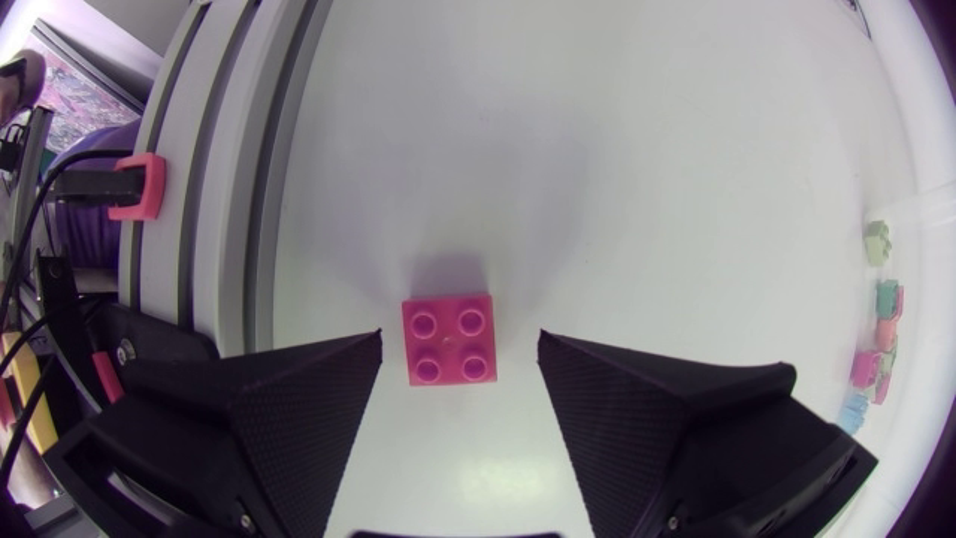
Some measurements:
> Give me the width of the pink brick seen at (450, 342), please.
3.0 cm
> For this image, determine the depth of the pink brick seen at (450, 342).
11.4 cm
